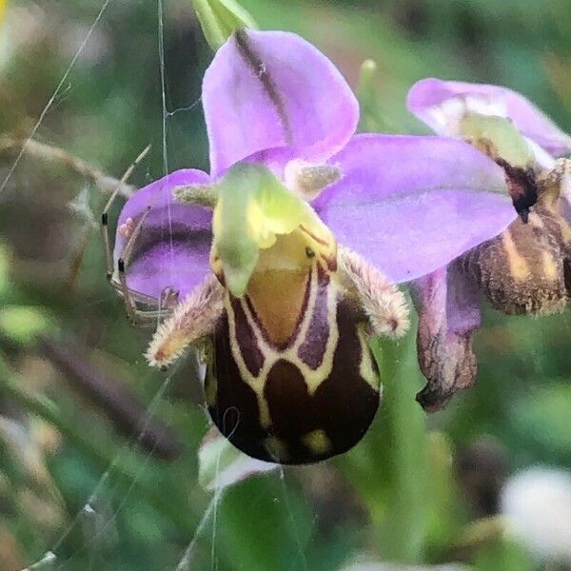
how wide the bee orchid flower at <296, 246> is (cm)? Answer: About 2.5 cm.
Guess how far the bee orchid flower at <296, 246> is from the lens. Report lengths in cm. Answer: Close to 9.1 cm.
